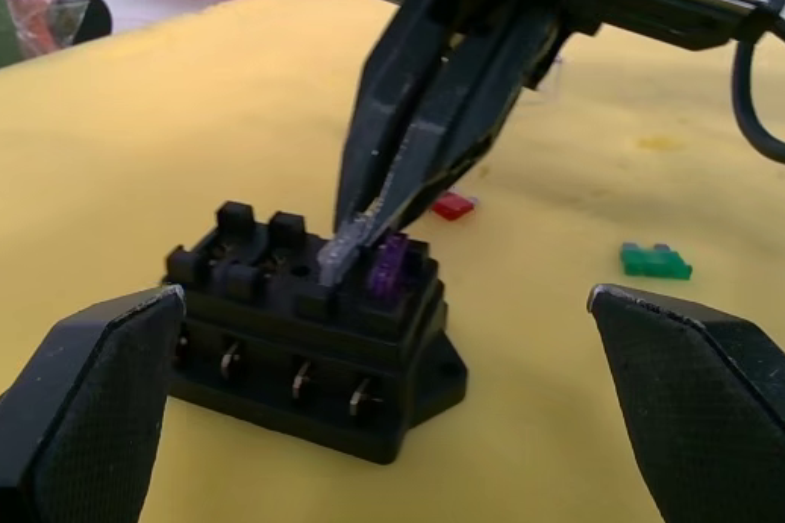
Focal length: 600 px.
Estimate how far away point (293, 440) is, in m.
0.14
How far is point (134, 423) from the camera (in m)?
0.08
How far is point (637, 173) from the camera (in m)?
0.24
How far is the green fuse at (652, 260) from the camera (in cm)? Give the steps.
Actual size: about 1.9 cm
Endpoints: (620, 259), (686, 263)
Size in the image = sqrt((686 - 620)^2 + (263 - 259)^2) = 66 px
Depth = focal length * actual size / size in the image = 600 * 1.9 / 66 = 17.3 cm
